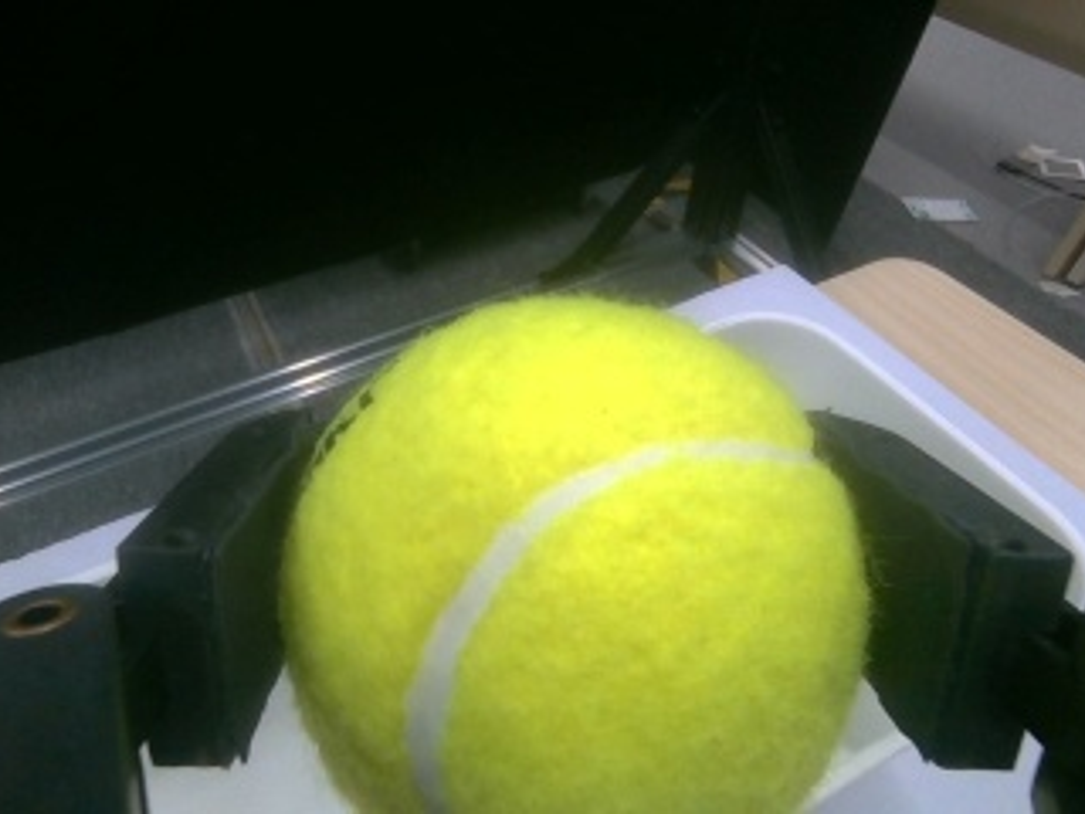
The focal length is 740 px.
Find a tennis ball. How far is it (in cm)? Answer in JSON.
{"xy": [574, 581], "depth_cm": 6.2}
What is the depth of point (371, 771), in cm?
7.0
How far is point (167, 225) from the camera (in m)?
1.025
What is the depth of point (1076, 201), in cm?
159.2
